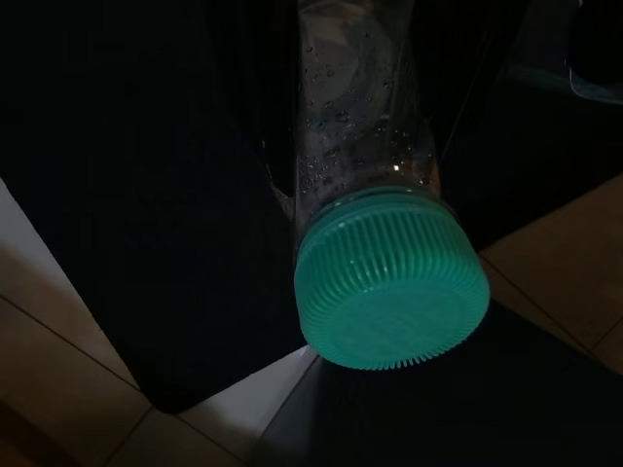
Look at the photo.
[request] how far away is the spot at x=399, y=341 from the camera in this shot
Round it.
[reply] 3 inches
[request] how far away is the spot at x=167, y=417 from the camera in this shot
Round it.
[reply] 27 inches
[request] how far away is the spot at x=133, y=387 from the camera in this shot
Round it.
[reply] 27 inches
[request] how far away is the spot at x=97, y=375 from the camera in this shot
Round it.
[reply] 26 inches
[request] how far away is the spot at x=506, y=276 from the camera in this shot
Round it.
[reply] 27 inches
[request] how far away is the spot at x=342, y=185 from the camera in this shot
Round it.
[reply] 3 inches
